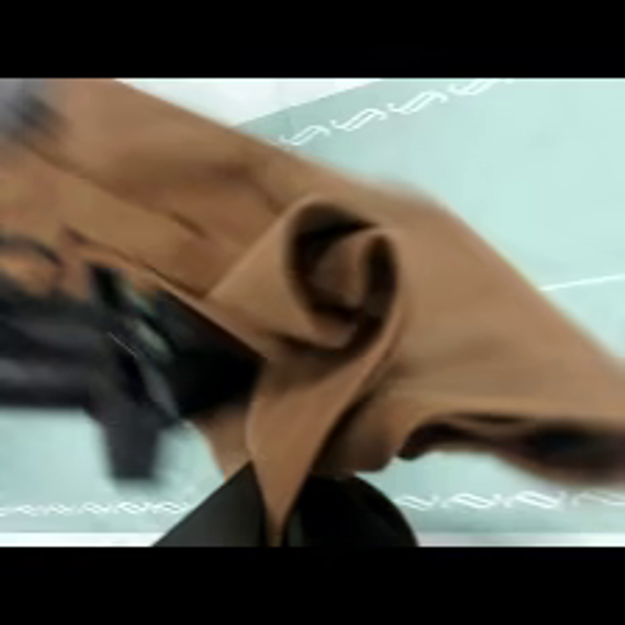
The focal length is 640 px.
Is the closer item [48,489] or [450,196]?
[450,196]

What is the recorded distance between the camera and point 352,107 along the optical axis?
15.66 inches

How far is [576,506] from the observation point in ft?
1.195

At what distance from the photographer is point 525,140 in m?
0.357

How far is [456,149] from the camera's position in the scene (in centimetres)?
37.3

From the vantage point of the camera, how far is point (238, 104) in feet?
1.416

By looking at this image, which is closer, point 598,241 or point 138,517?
point 598,241

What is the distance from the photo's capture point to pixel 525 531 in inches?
14.82

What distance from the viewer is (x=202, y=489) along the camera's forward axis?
468mm

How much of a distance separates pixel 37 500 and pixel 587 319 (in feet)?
1.433

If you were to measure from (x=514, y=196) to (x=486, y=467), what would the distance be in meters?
0.159

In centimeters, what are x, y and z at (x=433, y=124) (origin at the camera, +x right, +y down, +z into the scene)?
(9.6, -13.2, 37.8)

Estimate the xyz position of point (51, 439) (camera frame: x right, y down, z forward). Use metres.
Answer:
(-0.179, 0.075, 0.521)

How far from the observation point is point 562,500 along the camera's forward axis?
0.367 m

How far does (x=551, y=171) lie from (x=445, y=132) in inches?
2.51

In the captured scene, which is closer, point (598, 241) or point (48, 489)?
point (598, 241)

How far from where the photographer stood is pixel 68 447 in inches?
20.29

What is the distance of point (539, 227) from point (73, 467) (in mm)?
384

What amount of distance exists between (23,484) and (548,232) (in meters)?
0.445

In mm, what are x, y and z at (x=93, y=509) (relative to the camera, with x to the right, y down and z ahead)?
(-142, 130, 512)

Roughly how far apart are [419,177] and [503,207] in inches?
2.06
